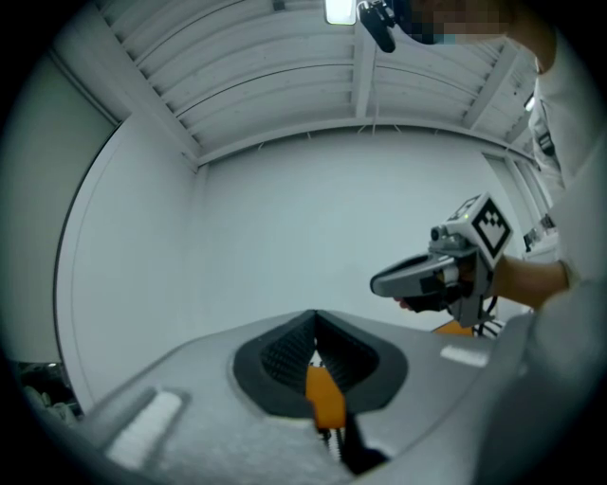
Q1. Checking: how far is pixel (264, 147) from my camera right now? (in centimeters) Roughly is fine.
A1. 160 centimeters, roughly.

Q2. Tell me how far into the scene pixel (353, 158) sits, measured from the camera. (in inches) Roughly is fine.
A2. About 55 inches from the camera.

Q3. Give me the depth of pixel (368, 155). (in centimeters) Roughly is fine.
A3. I'd estimate 138 centimeters.

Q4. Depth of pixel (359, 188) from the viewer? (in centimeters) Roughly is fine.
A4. Depth: 127 centimeters.

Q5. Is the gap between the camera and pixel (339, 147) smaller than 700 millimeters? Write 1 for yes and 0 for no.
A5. 0

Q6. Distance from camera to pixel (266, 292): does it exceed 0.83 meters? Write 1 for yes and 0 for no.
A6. 1

